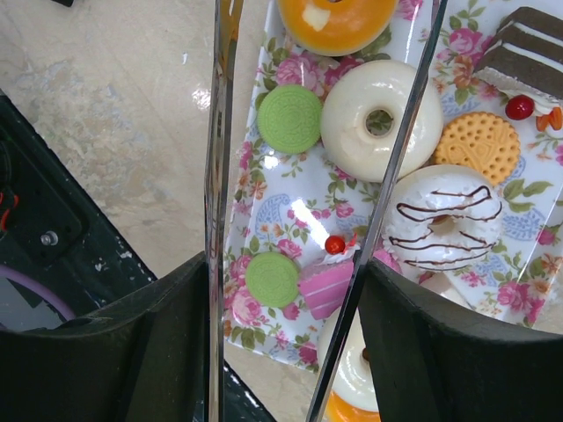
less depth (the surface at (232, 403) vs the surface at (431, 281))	surface at (431, 281)
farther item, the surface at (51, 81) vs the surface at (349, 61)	surface at (51, 81)
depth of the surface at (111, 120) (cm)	27.2
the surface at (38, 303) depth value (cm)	32.7
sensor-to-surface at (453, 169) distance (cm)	19.1
